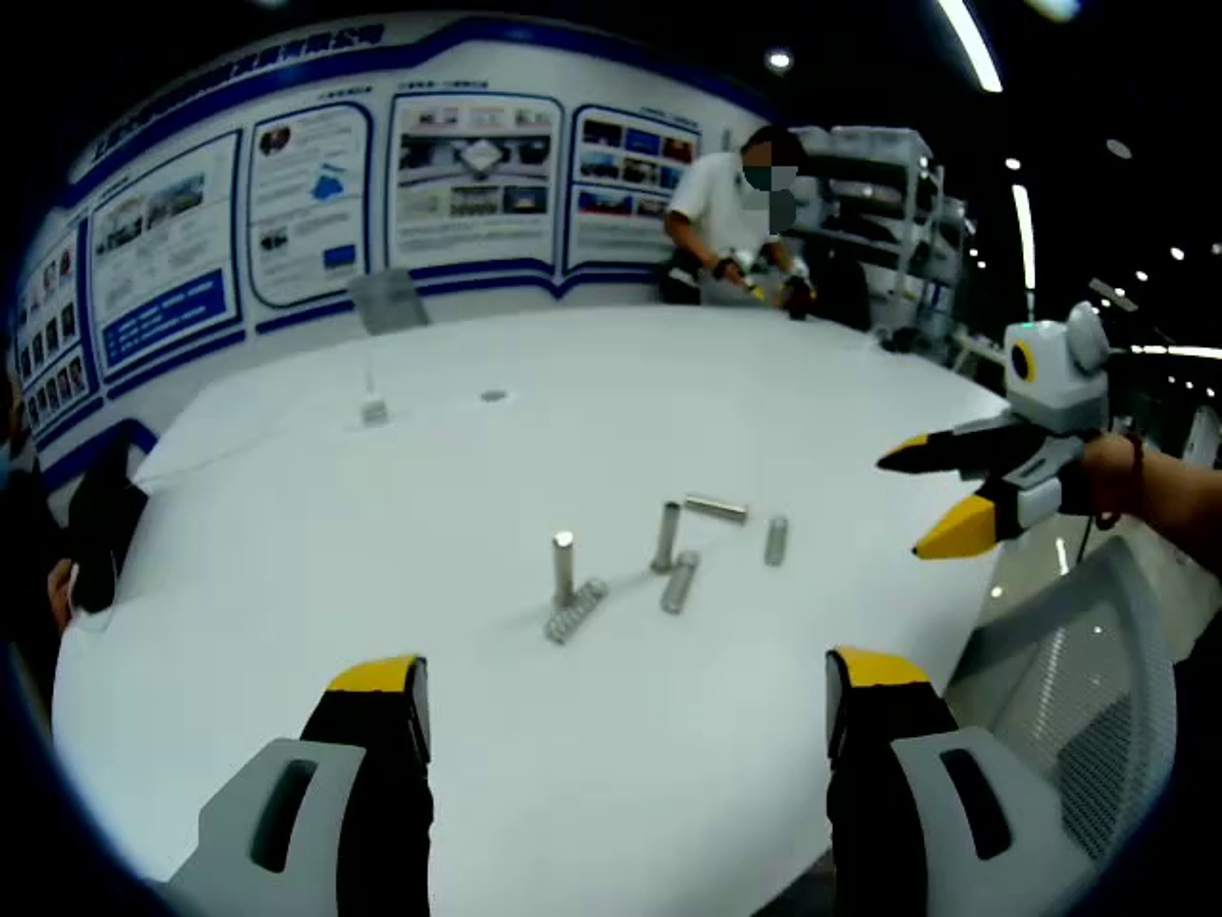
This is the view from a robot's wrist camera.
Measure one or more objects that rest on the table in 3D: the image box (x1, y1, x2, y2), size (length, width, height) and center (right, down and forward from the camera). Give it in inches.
- metal cylindrical pin: [552, 531, 575, 608], [0.4, 0.4, 2.3], [-1.2, 2.9, 9.8] in
- metal cylindrical pin: [651, 501, 680, 573], [0.6, 0.4, 2.2], [1.5, 2.3, 11.1] in

